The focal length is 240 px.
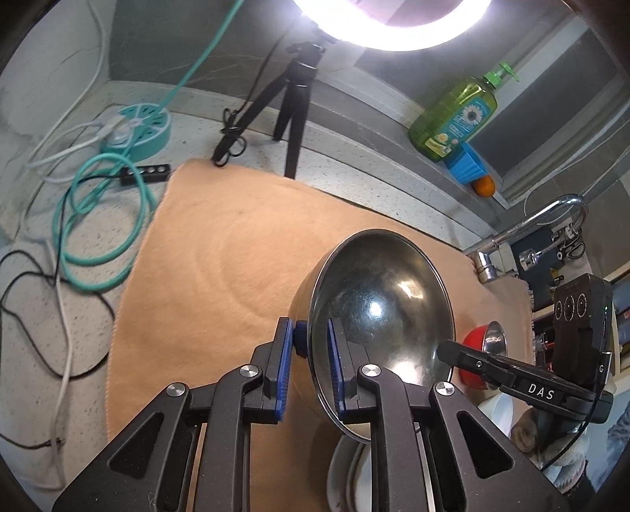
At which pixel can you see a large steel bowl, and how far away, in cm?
(380,315), 17.8 cm

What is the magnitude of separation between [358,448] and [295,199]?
0.898 feet

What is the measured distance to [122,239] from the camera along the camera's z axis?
206 mm

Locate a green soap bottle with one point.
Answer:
(457,117)

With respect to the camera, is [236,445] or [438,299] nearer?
[236,445]

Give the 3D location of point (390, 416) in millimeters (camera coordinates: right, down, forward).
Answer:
(23, 44, 56)

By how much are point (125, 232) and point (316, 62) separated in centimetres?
27.7

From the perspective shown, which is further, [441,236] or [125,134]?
[441,236]

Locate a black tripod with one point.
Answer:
[291, 106]

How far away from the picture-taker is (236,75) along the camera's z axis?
0.277 metres

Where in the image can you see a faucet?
[519, 227]

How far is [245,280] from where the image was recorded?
219 millimetres

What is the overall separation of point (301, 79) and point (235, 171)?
0.132 m

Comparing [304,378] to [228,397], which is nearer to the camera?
[228,397]

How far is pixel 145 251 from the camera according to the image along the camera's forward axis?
17.8cm

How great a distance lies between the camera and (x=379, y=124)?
396 mm

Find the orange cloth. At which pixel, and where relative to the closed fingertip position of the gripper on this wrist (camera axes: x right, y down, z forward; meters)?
[236,255], offset (-0.071, -0.040, 0.094)

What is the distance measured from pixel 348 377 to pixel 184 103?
433mm

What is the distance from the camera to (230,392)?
0.067 meters

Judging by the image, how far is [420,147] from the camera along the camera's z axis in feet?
1.352

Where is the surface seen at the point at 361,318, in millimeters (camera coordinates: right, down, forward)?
(36, 41, 169)

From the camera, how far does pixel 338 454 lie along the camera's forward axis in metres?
0.159
